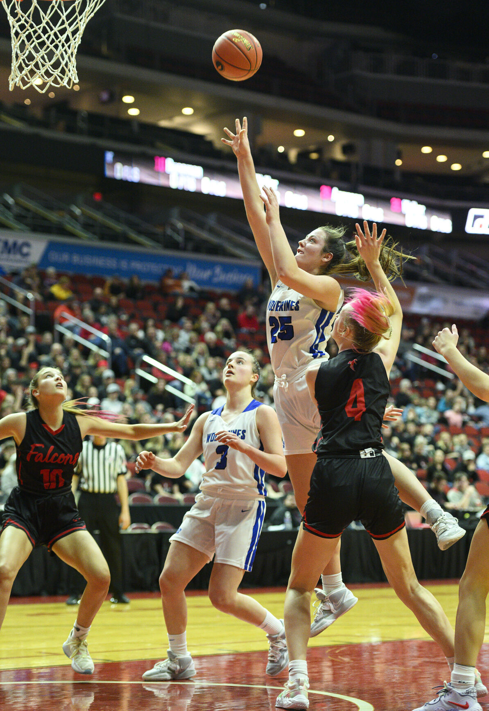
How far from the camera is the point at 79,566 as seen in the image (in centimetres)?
478

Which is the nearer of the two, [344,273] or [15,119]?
[344,273]

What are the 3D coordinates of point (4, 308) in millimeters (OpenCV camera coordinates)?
(-4488, -874, 14953)

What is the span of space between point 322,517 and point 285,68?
26.7 m

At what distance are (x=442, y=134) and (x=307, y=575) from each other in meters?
27.7

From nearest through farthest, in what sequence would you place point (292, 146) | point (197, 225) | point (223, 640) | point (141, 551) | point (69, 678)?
point (69, 678), point (223, 640), point (141, 551), point (197, 225), point (292, 146)

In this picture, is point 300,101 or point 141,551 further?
point 300,101

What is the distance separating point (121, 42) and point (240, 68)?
2030 centimetres

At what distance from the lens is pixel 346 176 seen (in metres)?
27.7

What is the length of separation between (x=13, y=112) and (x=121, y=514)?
15945mm

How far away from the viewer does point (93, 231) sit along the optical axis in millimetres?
21125

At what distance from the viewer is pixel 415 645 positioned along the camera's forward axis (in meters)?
5.99

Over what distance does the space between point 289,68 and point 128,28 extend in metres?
6.45

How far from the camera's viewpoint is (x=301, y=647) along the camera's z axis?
3.77 meters

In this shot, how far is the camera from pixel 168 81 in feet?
78.8

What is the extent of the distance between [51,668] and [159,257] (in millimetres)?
16966

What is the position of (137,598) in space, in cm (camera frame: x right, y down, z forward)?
(-128, 290, 957)

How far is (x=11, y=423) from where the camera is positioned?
4867 millimetres

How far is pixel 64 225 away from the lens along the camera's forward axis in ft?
67.8

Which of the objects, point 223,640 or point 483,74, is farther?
point 483,74

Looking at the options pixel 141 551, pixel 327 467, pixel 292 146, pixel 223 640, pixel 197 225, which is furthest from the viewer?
pixel 292 146

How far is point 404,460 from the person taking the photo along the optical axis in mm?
13633

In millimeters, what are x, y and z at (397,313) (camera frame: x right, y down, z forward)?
(834, -229, 4344)
